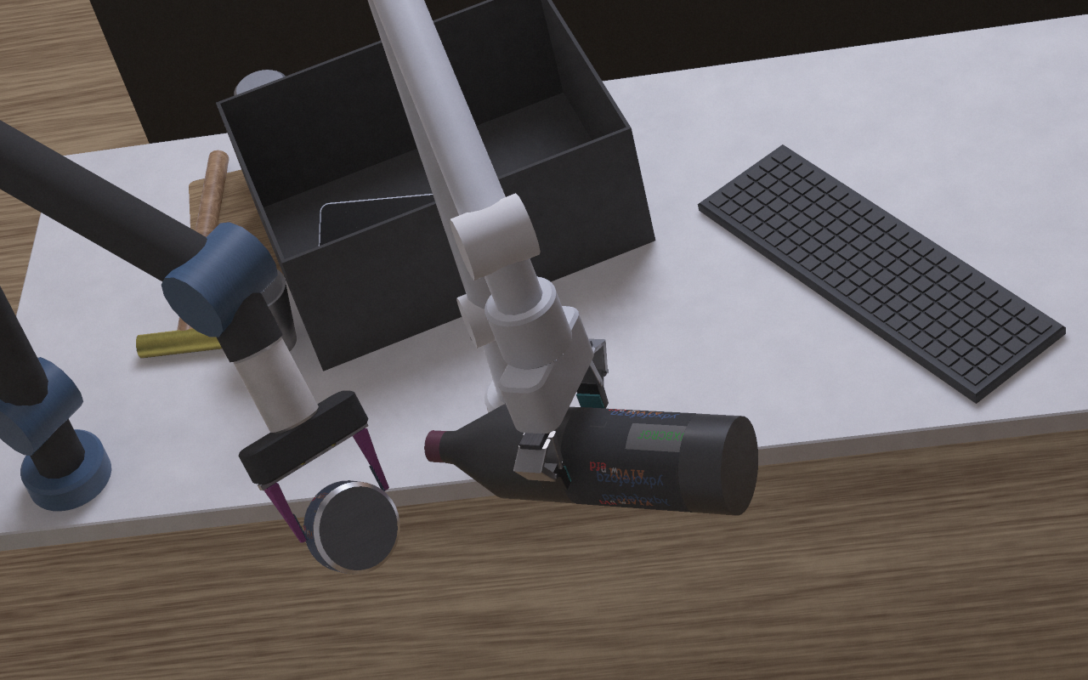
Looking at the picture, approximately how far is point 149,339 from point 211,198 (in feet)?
0.759

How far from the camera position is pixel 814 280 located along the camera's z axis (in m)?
2.494

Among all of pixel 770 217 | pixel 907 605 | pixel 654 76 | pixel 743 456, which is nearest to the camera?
pixel 743 456

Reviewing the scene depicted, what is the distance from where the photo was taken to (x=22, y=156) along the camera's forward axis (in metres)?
2.072

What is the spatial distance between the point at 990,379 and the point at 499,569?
3.689 feet

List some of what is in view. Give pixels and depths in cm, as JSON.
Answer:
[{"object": "can", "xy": [352, 527], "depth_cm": 211.7}]

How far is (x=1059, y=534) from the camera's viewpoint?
10.380 feet

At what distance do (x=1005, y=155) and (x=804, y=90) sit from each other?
10.46 inches

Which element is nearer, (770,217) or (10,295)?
(770,217)

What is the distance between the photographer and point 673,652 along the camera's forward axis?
3.151 meters

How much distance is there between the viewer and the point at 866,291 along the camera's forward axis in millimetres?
2467

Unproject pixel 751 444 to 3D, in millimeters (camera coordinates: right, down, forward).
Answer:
(185, 93, 2061)

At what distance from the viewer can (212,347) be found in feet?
8.545

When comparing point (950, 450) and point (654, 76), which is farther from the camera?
point (950, 450)

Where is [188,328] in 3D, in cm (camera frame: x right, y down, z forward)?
(-40.2, -1.3, 261.4)

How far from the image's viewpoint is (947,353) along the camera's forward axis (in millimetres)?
2383

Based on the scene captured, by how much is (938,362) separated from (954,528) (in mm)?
873

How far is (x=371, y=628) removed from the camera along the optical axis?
3278mm
